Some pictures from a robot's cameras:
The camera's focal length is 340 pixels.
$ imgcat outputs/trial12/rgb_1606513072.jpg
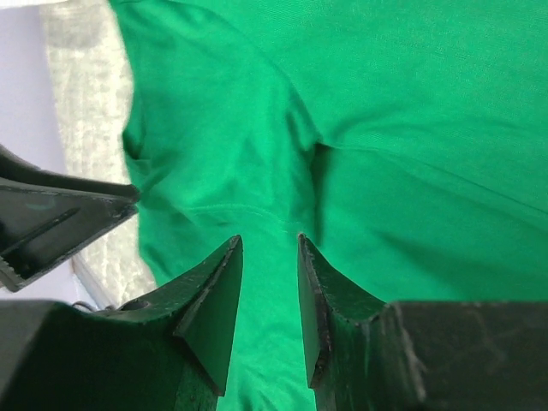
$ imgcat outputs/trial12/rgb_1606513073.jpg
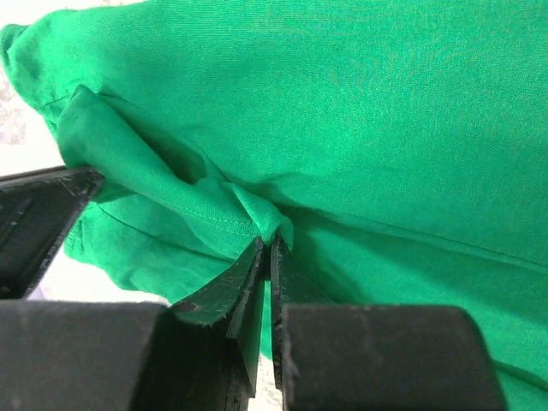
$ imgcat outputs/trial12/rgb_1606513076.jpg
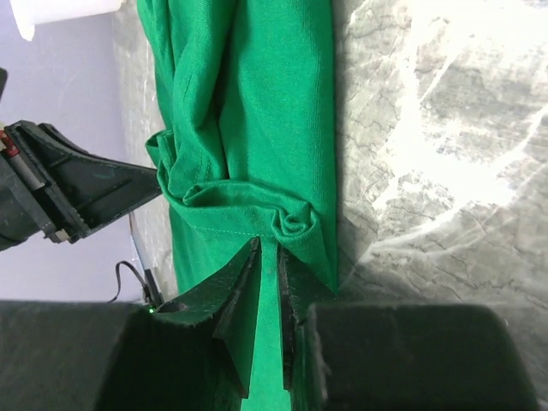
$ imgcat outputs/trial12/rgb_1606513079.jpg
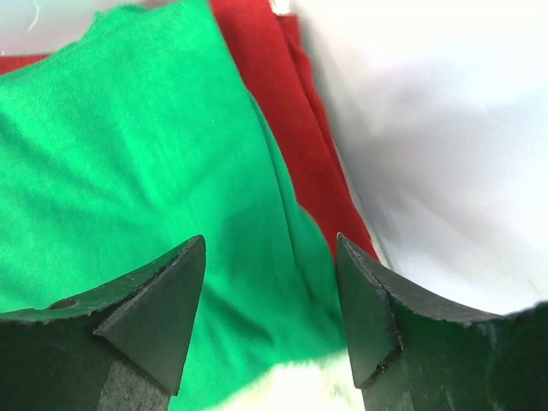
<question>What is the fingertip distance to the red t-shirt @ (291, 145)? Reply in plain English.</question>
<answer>Close to 3.5 inches.</answer>
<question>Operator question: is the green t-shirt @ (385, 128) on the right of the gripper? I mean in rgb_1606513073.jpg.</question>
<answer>yes</answer>
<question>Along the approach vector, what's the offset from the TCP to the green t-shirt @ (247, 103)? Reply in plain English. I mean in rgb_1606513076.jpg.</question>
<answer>About 1.8 inches along the axis.</answer>
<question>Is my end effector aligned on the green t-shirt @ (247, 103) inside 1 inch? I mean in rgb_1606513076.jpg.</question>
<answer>no</answer>
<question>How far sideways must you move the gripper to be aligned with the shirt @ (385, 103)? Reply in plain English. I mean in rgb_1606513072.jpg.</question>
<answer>Roughly 1.8 inches right for the shirt @ (385, 103).</answer>
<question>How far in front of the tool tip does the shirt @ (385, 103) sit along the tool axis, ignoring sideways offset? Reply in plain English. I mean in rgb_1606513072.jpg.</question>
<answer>1.3 inches forward.</answer>
